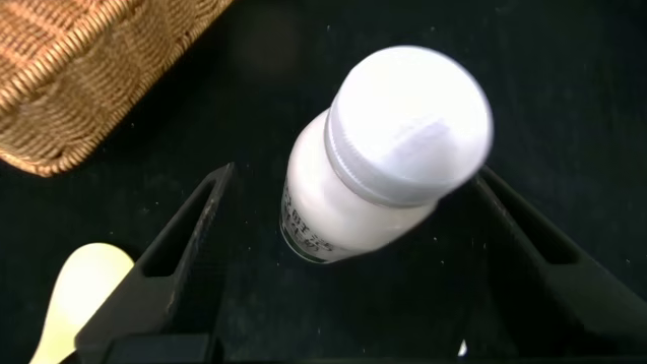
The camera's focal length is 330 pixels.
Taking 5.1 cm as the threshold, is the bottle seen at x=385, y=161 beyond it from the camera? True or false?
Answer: true
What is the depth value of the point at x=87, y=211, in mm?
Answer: 193 mm
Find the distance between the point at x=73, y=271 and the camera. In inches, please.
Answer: 6.9 in
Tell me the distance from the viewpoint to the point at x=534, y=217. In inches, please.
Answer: 3.4 in
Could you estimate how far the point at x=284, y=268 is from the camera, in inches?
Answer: 8.1 in
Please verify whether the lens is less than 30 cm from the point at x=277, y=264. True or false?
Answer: true
